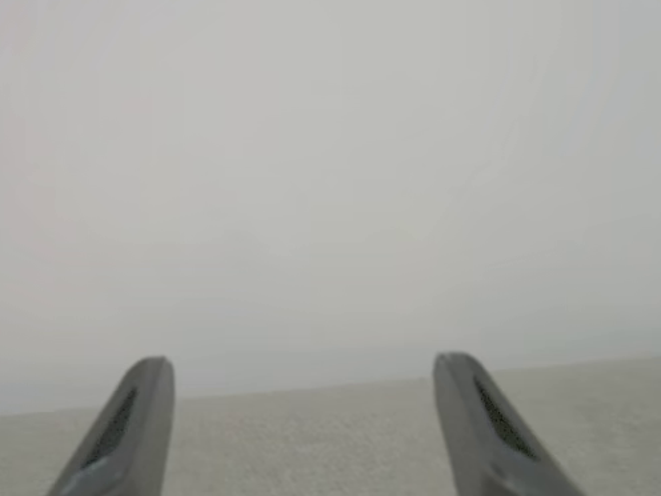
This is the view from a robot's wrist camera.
Looking through the camera, the spot at 309,78 is about 20 inches away.
The camera is separated from the spot at 179,160 by 20 inches.
Judging by eye, the spot at 460,222 is 24 inches from the camera.
The nearer to the camera, of the spot at 447,140 and the spot at 620,423, is the spot at 620,423.
Looking through the camera, the spot at 425,18 is about 21 inches away.
The spot at 279,283 is at a depth of 23 inches.
